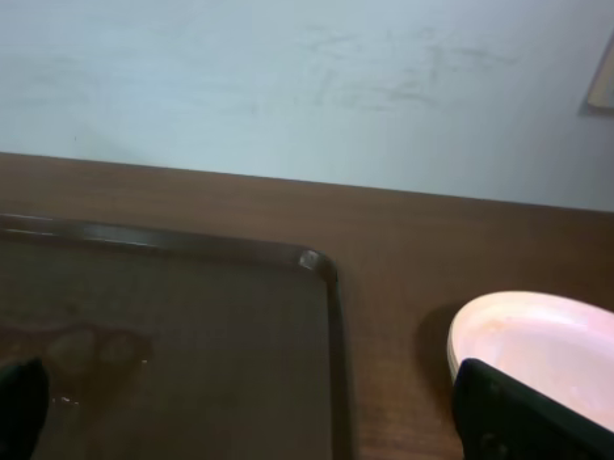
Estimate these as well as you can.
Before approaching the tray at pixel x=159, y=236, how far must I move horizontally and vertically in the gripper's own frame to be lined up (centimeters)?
9.4 left; 12.6 down
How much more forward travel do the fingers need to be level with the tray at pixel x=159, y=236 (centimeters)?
32.4
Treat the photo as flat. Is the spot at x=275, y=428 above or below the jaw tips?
below
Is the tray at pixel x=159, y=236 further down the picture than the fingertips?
no
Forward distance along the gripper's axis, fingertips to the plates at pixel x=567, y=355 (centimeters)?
18.4
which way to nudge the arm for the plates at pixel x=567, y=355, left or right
right
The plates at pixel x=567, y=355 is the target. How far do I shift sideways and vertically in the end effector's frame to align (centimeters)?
24.6 right; 15.9 down
